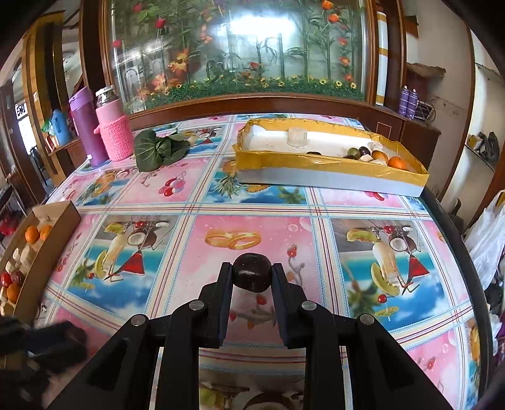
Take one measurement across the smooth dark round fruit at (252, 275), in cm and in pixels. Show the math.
Actual span ≈ 2.5 cm
Edges: (252, 252), (252, 292)
Apparent span = 292 − 252 = 40 px
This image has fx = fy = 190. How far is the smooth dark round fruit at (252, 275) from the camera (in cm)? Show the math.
Depth = focal length × actual span / apparent span = 190 × 2.5 / 40 = 11.9 cm
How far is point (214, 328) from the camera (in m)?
0.067
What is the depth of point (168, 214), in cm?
21.9
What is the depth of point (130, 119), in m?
1.072
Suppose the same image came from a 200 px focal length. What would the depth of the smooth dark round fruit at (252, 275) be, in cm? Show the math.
Depth = focal length × actual span / apparent span = 200 × 2.5 / 40 = 12.5 cm
